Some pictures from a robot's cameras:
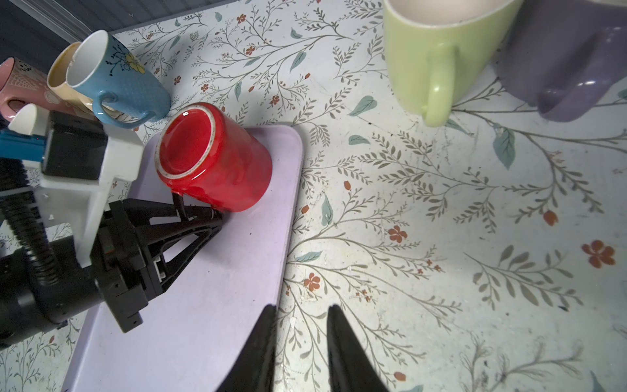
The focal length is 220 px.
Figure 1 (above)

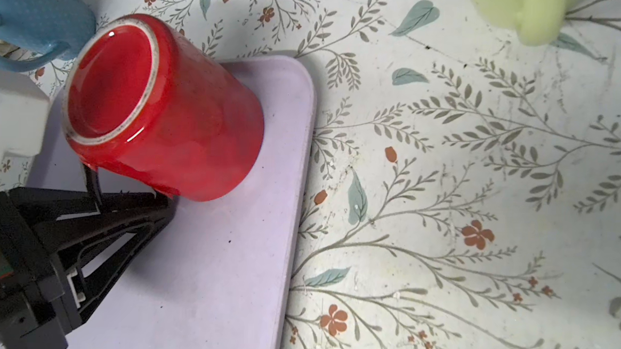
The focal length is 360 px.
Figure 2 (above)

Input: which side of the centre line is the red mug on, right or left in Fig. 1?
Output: Left.
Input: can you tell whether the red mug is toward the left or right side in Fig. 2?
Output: Left.
